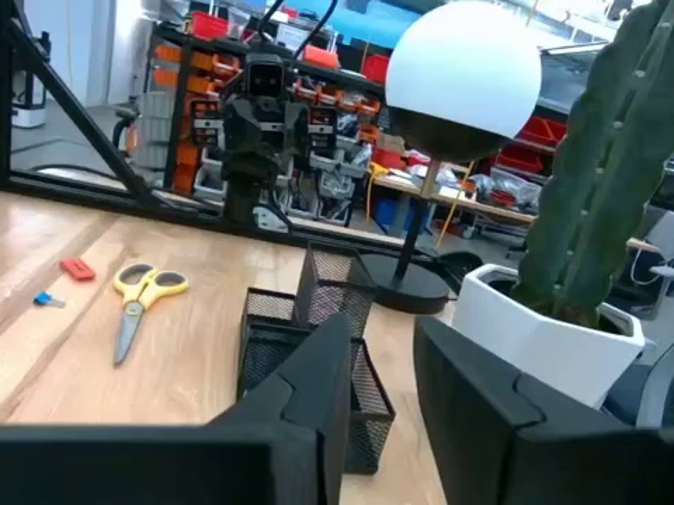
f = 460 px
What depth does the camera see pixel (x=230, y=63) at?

It's 2423 millimetres away.

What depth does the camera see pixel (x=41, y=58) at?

It's 614 millimetres away.

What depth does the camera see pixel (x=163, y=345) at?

It's 408 millimetres away.

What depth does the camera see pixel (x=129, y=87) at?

It's 5158 millimetres away.

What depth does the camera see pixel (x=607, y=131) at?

It's 296 millimetres away.

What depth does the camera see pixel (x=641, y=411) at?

It's 1345 millimetres away.

